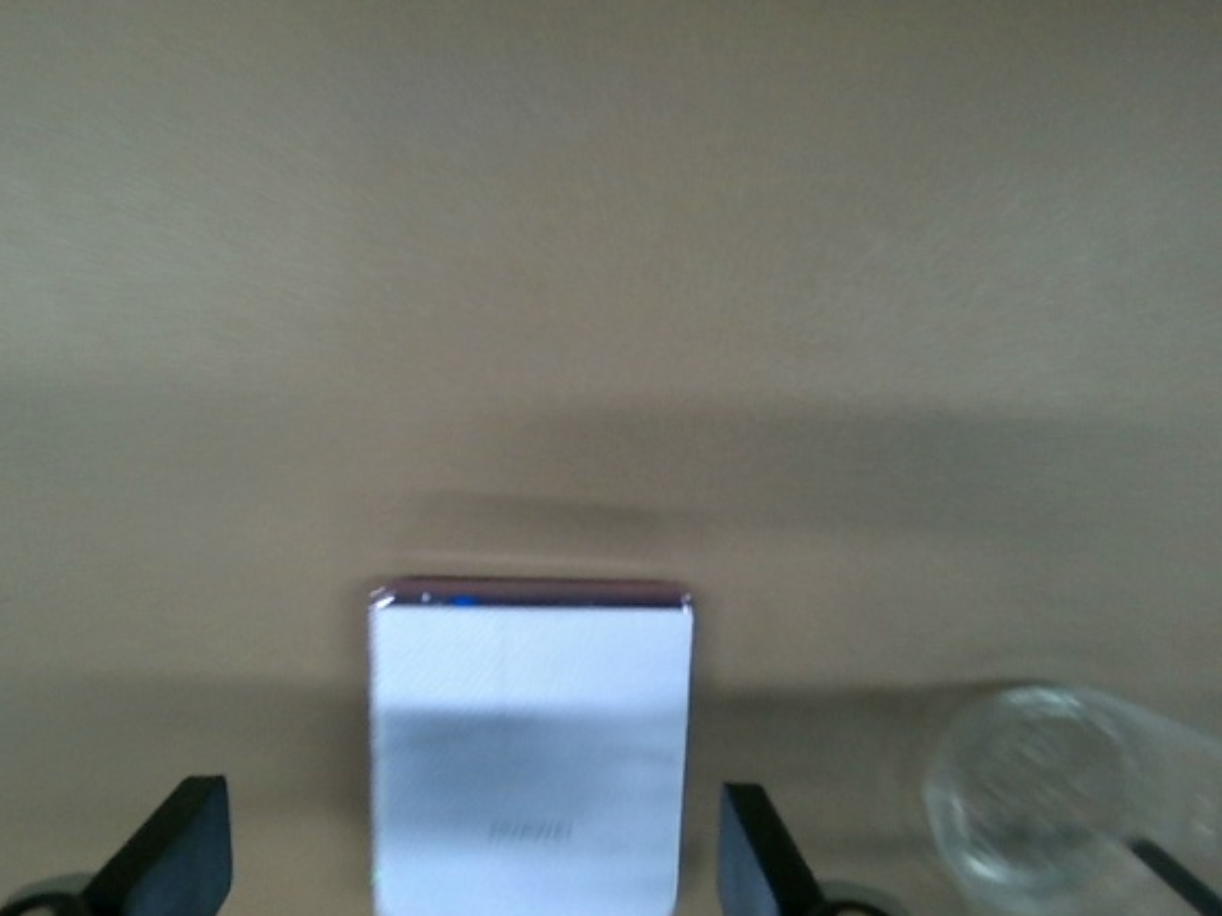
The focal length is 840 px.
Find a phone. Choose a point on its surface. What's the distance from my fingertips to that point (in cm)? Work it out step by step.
Where the fingertips would meet: pixel (482, 802), depth ≈ 16.4 cm
Phone: pixel (529, 699), depth ≈ 19.9 cm
Forward = object depth - fingertip depth = 19.9 - 16.4 = 3.5 cm
Right of the fingertips ≈ 0.9 cm
Down from the fingertips ≈ -1.2 cm
Distance = sqrt(forward^2 + right^2 + down^2) = sqrt(3.5^2 + 0.9^2 + (-1.2)^2) = 3.8 cm
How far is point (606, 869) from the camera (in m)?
0.21
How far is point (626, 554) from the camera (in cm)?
20.6
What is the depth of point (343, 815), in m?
0.22
